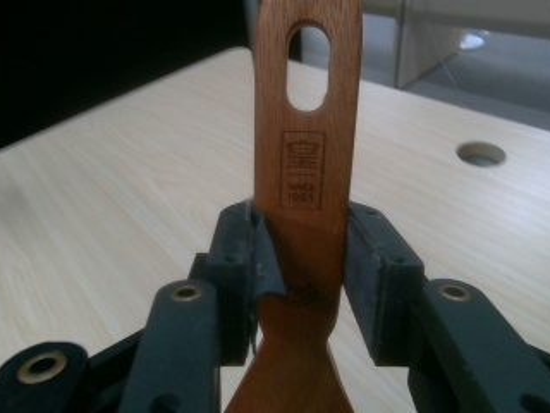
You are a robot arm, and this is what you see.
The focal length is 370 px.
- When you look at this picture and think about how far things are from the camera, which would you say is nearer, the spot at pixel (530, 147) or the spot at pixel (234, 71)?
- The spot at pixel (530, 147)
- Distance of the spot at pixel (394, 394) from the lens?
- 0.249 m
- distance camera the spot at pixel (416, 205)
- 0.375 m
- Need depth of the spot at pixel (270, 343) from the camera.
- 0.097 m
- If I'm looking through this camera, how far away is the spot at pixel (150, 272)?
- 0.350 m
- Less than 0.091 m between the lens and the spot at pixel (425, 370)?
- Yes
